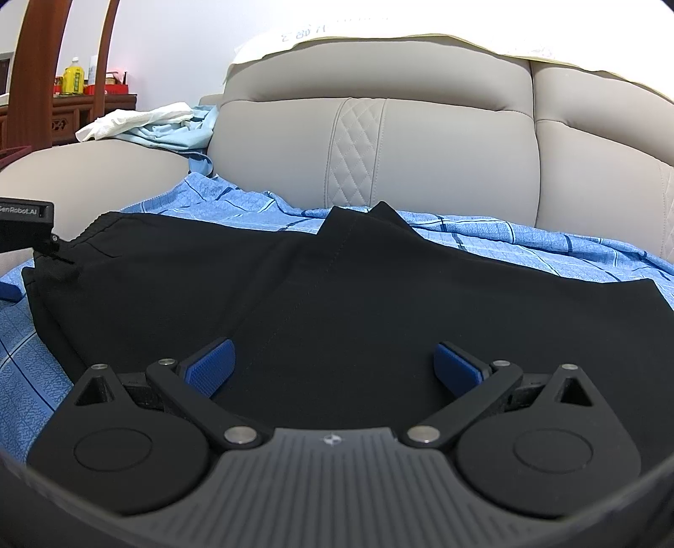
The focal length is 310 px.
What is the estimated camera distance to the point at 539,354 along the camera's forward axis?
0.15 m

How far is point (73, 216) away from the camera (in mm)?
350

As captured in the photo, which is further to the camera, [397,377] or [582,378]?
[397,377]

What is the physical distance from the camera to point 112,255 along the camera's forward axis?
24.2 cm

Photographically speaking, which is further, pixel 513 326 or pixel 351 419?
pixel 513 326

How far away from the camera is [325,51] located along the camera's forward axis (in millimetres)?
543

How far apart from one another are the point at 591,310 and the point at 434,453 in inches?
8.24

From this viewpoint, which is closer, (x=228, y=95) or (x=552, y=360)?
(x=552, y=360)

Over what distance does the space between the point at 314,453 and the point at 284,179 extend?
55.6 cm

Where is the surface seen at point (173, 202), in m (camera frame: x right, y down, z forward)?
(-0.294, -0.119, 0.508)

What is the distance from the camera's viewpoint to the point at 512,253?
33.6 centimetres

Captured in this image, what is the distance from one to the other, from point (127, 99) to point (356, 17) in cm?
108.8

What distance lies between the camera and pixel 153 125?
1.846ft

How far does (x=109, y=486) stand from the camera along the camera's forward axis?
3.4cm

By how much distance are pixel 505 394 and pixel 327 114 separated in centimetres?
56.7

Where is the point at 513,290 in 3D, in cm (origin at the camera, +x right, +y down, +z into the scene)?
(12.1, 1.5, 19.2)

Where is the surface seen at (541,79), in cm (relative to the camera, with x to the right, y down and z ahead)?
(40.8, -37.7, 45.0)

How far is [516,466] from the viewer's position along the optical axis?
0.04m

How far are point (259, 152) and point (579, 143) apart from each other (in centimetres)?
61.9

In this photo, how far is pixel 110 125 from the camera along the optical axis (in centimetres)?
49.9

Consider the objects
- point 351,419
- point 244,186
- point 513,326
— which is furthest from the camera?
point 244,186

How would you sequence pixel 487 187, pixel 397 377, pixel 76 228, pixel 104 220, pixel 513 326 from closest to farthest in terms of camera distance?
pixel 397 377, pixel 513 326, pixel 104 220, pixel 76 228, pixel 487 187

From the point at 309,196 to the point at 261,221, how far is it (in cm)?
15.1
